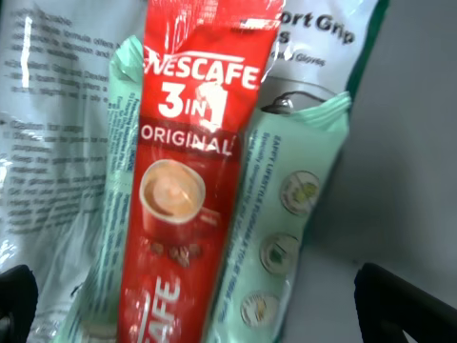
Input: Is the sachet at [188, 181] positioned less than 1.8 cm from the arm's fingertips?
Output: no
